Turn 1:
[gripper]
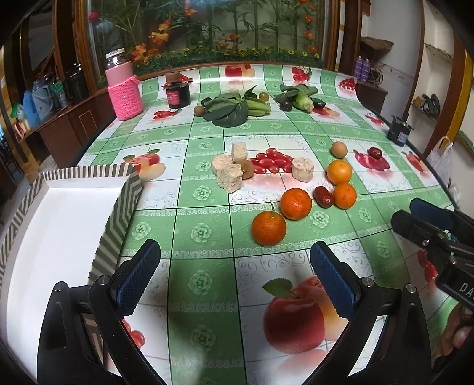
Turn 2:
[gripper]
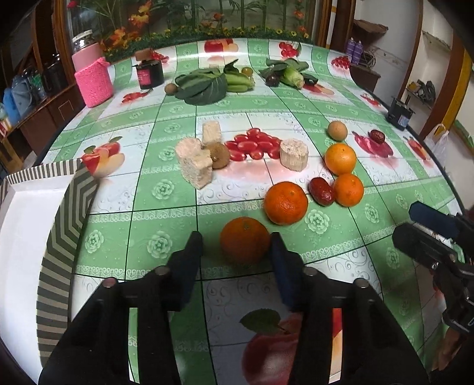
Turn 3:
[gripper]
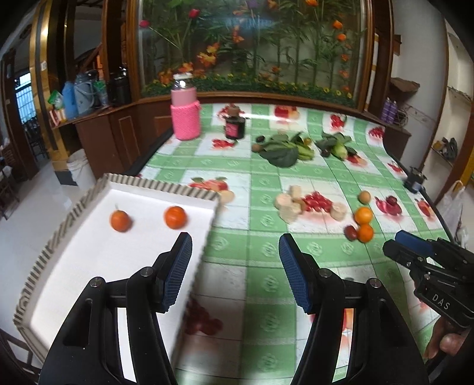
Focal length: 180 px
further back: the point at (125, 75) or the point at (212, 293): point at (125, 75)
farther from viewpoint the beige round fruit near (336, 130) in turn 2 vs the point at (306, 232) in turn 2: beige round fruit near (336, 130) in turn 2
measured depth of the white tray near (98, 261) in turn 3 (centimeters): 18.8
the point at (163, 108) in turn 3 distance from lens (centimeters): 117.3
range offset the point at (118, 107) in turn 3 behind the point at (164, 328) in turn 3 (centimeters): 91.0
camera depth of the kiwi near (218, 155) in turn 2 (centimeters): 15.7
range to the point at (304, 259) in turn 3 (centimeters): 8.7
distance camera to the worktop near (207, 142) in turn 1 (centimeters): 28.0
